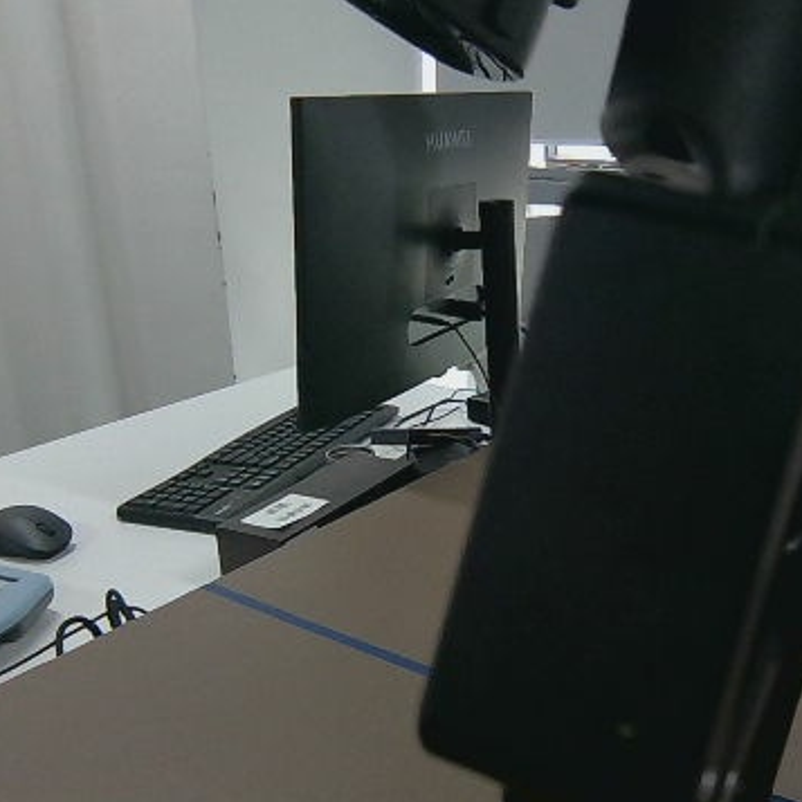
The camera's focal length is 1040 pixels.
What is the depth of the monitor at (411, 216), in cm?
113.4
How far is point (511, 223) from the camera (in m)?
1.176
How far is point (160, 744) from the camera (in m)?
0.611
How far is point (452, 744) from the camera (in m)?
0.132
